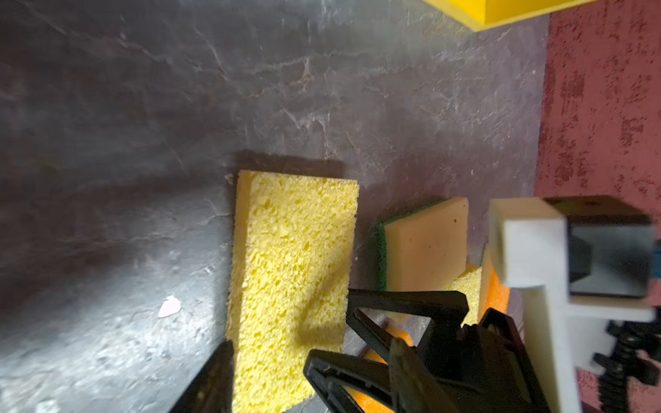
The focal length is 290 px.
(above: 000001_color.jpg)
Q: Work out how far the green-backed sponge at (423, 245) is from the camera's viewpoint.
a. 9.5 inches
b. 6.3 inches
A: a
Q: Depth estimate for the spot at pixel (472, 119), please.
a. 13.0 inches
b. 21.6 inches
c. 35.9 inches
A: a
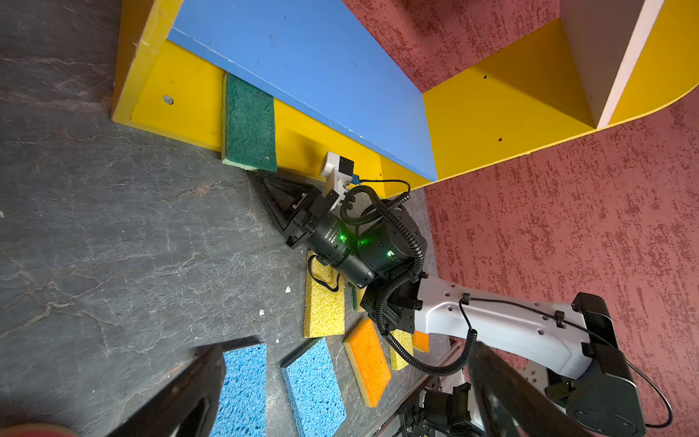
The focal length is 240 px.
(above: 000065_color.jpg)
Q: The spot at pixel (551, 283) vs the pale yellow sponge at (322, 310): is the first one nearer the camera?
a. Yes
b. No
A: b
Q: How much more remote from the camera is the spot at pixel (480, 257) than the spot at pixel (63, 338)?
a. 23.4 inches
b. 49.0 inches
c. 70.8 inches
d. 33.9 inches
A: a
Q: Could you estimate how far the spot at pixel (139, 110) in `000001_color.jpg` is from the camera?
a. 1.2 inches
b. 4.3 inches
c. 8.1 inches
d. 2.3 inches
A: b
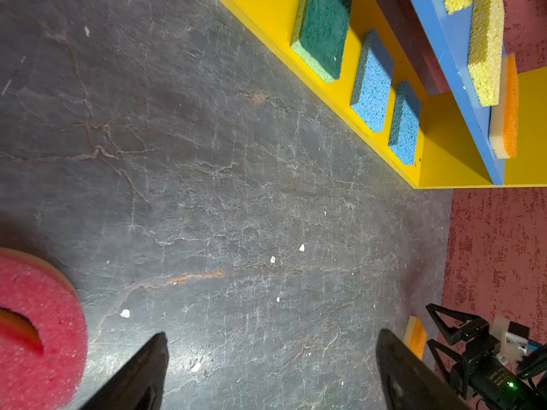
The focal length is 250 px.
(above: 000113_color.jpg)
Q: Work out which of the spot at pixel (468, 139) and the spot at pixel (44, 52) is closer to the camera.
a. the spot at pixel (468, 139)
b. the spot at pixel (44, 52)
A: b
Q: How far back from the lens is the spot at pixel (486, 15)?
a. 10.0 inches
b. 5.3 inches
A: a
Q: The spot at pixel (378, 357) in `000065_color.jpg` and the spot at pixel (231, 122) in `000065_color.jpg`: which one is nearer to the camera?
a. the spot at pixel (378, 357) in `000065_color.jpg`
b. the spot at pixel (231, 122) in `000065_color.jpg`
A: b
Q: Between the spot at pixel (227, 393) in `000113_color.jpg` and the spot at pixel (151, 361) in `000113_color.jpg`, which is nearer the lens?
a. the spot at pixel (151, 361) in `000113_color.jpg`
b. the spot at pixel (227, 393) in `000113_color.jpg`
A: a
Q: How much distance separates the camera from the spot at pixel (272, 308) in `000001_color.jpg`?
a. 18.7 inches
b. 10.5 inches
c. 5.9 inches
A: c
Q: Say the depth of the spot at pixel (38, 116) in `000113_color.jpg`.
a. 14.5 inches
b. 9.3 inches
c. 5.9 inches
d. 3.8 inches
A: c
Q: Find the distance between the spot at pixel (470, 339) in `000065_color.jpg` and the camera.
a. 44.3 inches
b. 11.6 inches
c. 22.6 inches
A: b
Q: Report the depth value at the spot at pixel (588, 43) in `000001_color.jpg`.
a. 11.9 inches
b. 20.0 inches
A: b
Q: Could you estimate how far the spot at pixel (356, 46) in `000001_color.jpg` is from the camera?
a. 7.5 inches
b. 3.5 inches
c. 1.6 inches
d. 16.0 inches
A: a
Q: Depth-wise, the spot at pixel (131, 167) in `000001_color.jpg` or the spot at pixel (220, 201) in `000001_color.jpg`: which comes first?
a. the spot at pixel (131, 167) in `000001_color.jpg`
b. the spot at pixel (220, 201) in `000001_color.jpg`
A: a
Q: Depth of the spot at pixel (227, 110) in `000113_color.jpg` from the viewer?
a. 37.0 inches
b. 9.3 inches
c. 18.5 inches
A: b
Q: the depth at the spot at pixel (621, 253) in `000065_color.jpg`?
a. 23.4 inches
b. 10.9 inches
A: a
